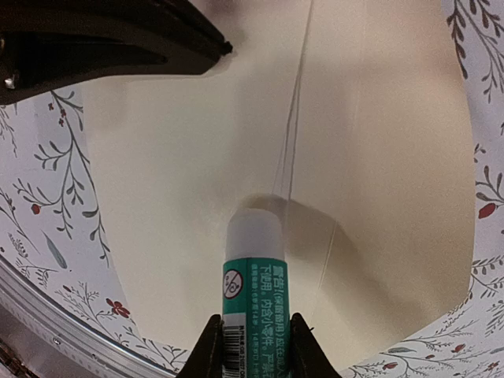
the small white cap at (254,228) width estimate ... 2.0 centimetres
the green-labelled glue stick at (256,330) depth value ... 7.4 centimetres
